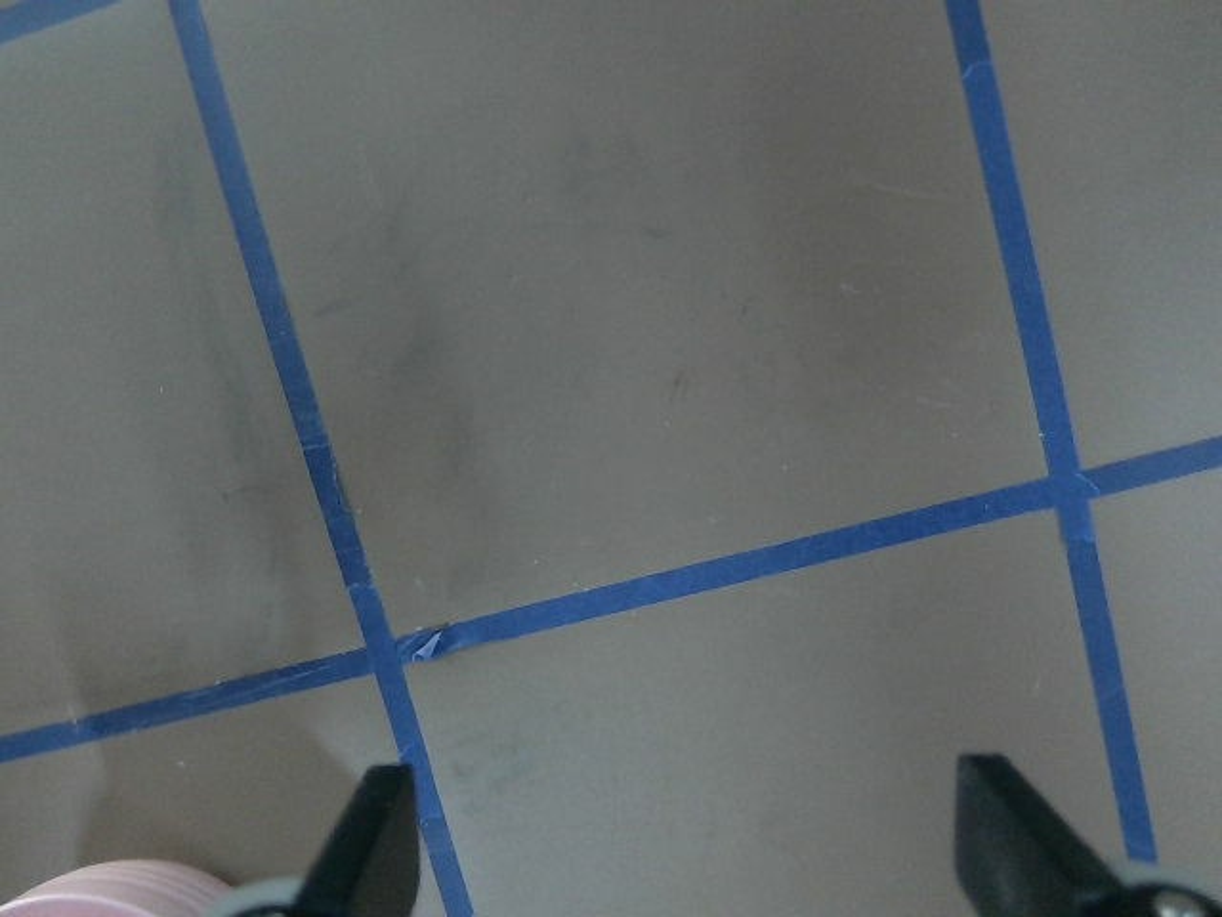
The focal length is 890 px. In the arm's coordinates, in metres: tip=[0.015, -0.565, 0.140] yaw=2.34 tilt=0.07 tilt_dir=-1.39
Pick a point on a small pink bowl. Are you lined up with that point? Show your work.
Small pink bowl: pixel (125, 887)
Going straight down, the gripper lands at: (679, 607)
Offset right in the image ≈ -0.177 m
Offset up in the image ≈ -0.081 m
Image right, in the arm's axes = (cos(yaw), sin(yaw)) = (cos(2.34), sin(2.34)) = (-0.696, 0.718)
Image up, in the arm's axes = (-sin(yaw), cos(yaw)) = (-0.718, -0.696)
Move = offset right × image right + offset up × image up = -0.177 × (-0.696, 0.718) + (-0.081) × (-0.718, -0.696) = (0.181, -0.071) m
New position = tip + move = (0.015, -0.565) + (0.181, -0.071) = (0.196, -0.636) m
Length of the move = √(0.181² + (-0.071)²) = 0.194 m
Lined up (within 0.02 m)? 0.194 ≥ 0.02, so no
